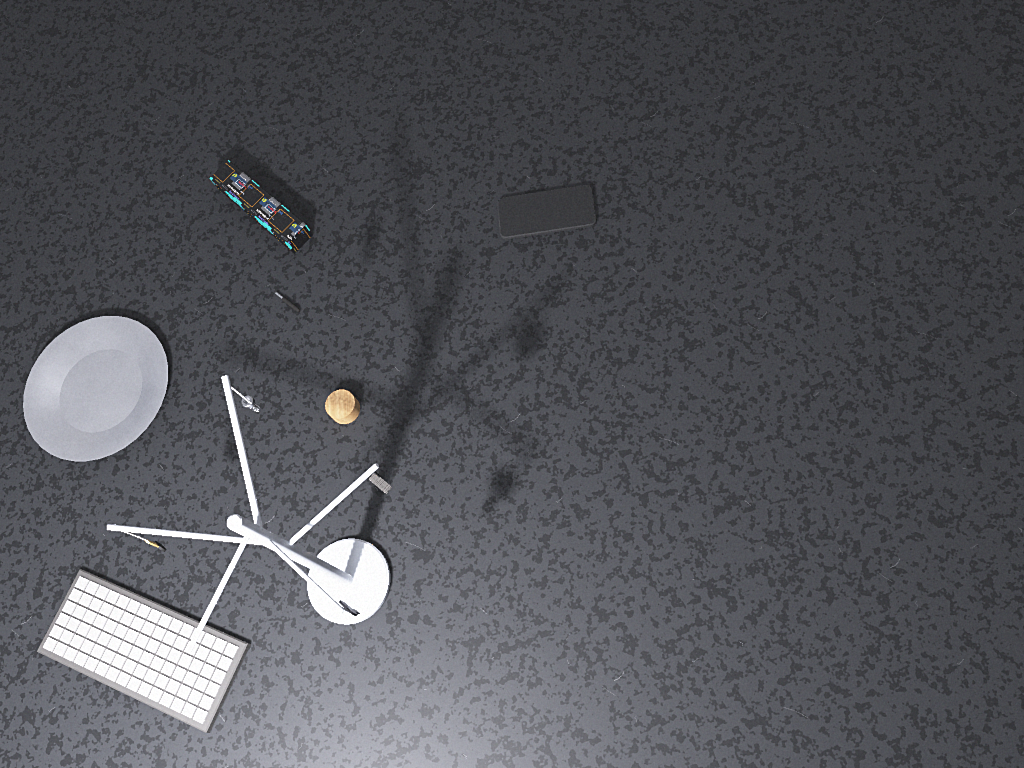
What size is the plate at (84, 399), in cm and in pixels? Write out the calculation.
Actual size: about 24.9 cm
Opposite edges: (39, 445), (152, 332)
Apparent size = sqrt((152 - 39)^2 + (445 - 332)^2) = 160 px
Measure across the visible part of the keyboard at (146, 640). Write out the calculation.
Actual size: about 12.9 cm
Opposite edges: (123, 692), (163, 606)
Apparent size = sqrt((163 - 123)^2 + (692 - 606)^2) = 95 px
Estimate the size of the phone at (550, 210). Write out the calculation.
Actual size: about 15.3 cm
Opposite edges: (499, 219), (594, 204)
Apparent size = sqrt((594 - 499)^2 + (219 - 204)^2) = 96 px
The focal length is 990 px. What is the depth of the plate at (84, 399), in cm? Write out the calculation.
Distance = focal length * actual size / apparent size = 990 * 24.9 / 160 = 154.1 cm
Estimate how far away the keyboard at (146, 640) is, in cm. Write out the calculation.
Distance = focal length * actual size / apparent size = 990 * 12.9 / 95 = 134.4 cm
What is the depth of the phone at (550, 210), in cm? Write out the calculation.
Distance = focal length * actual size / apparent size = 990 * 15.3 / 96 = 157.8 cm
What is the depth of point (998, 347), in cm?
139.9
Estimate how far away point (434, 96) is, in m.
1.71
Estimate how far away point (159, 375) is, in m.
1.58
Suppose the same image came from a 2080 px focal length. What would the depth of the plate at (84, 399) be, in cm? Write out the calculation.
Distance = focal length * actual size / apparent size = 2080 * 24.9 / 160 = 323.7 cm
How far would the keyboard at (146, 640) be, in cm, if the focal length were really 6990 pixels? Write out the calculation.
Distance = focal length * actual size / apparent size = 6990 * 12.9 / 95 = 949.2 cm
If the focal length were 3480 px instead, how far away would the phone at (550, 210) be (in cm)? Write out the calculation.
Distance = focal length * actual size / apparent size = 3480 * 15.3 / 96 = 554.6 cm
